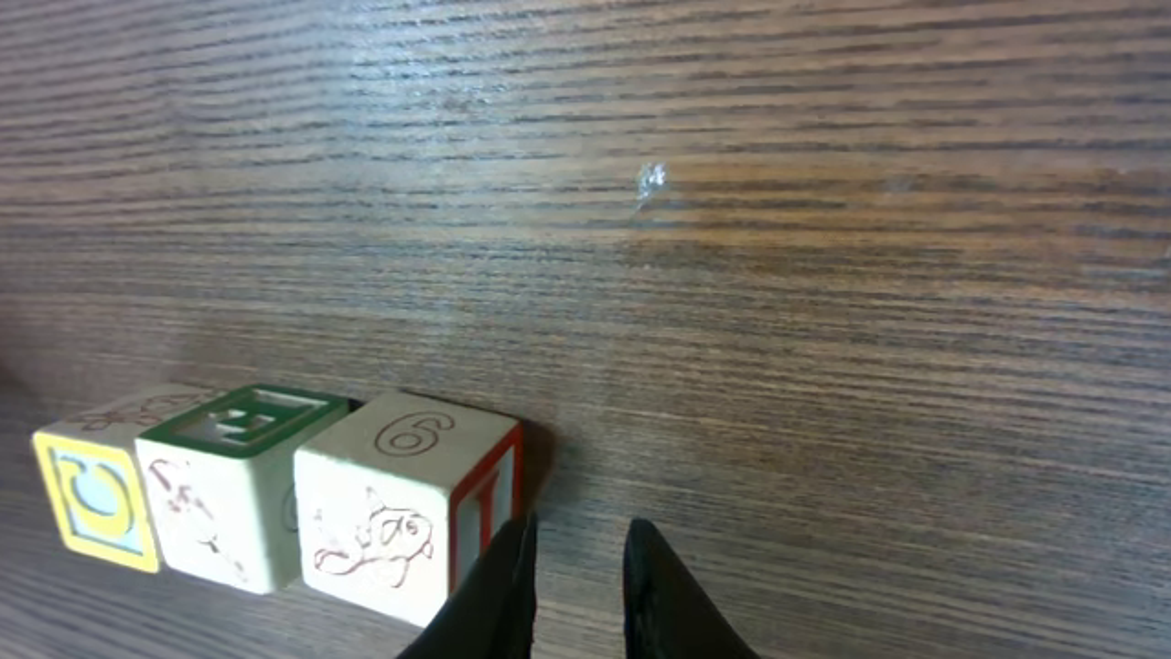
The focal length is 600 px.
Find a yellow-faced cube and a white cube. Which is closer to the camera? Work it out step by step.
Yellow-faced cube: pixel (83, 447), depth ≈ 12.1 cm
White cube: pixel (408, 473), depth ≈ 9.8 cm
Comparison: 9.8 < 12.1
Closer: white cube
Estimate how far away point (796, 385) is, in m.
0.100
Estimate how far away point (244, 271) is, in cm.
13.2
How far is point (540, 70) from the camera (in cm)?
9.9
